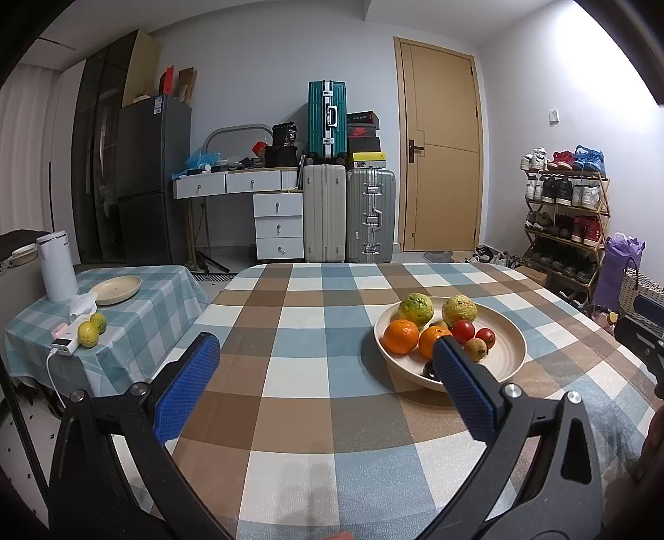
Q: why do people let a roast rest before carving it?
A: Resting lets the juices settle back into the meat so less runs out when it's cut.
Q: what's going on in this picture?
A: A two-fingered gripper is over a table with a checked cloth and a plate of fruit, in a room with suitcases, a shoe rack and a closed door.
Q: Give the depth of the point at <205, 269> relative to the camera. I need it in cm. Just the number.
A: 212
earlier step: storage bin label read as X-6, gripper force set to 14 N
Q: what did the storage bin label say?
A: The storage bin label said X-6.
Q: The side table at <136, 316> vs the point at <452, 146>: is the first one nearer the camera?
A: yes
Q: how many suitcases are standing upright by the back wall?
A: three
